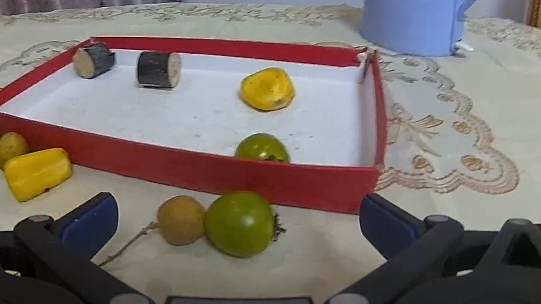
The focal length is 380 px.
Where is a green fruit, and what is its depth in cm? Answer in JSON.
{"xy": [262, 148], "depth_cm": 21.5}
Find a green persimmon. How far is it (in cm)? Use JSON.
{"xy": [240, 223], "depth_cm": 17.0}
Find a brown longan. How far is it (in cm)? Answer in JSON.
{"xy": [181, 219], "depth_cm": 17.9}
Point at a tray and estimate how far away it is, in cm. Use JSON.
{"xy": [201, 171], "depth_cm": 21.2}
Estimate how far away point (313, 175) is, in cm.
19.3
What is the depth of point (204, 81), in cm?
36.6
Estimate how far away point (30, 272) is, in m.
0.076
